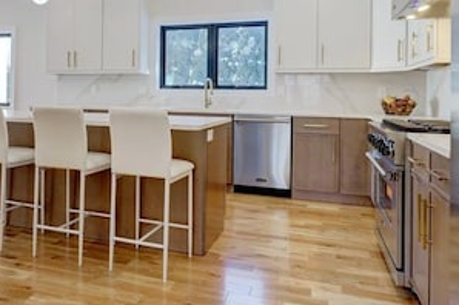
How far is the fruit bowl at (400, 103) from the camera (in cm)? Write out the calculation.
Edges: (380, 106), (416, 104)
Real size ≈ 35.8 cm
Size in pixels = √((416 - 380)² + (106 - 104)²) = 36 px
Focal length ≈ 430 px
Depth = focal length · real size / size in pixels = 430 · 35.8 / 36 = 427.6 cm
